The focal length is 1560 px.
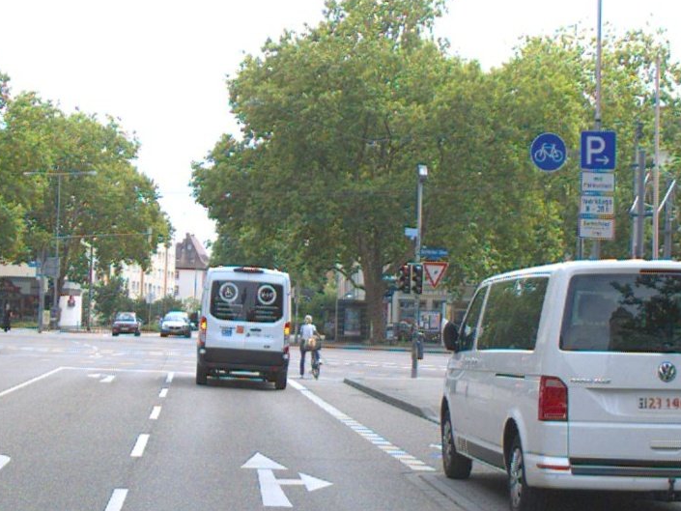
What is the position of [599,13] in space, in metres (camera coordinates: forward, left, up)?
(30.53, -4.94, 4.43)

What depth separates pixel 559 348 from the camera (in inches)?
453

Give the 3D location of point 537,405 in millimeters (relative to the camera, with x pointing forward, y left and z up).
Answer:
(11737, -1466, -1071)

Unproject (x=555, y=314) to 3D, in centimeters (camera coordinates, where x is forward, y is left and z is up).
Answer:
(1165, -158, -42)

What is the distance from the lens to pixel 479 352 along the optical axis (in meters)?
14.3

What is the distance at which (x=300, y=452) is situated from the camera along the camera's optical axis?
18002 millimetres

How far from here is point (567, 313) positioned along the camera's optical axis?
11.6 m

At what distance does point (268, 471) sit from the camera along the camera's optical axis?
15.4 metres

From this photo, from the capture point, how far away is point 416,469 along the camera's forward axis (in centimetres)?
1623

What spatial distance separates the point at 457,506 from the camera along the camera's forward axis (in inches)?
515

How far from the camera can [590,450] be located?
11.4 m

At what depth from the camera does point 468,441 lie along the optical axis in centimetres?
1476
